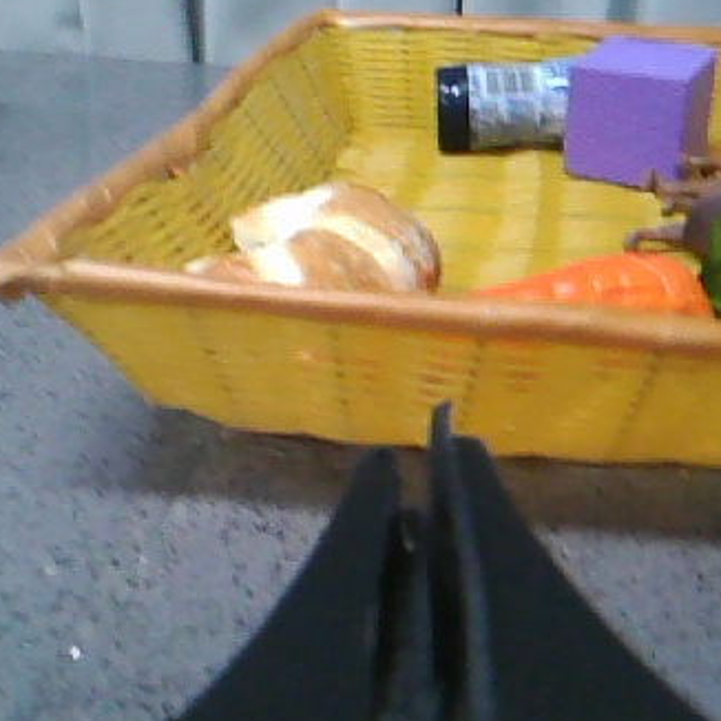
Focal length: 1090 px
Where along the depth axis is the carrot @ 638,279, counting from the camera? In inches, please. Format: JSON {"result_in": 14.0}
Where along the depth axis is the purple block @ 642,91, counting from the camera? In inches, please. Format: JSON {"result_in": 20.6}
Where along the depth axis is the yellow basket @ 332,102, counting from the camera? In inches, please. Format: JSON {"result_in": 23.8}
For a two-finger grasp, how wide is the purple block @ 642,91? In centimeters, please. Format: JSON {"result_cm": 6.8}
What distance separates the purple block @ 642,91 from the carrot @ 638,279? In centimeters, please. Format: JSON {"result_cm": 19.1}
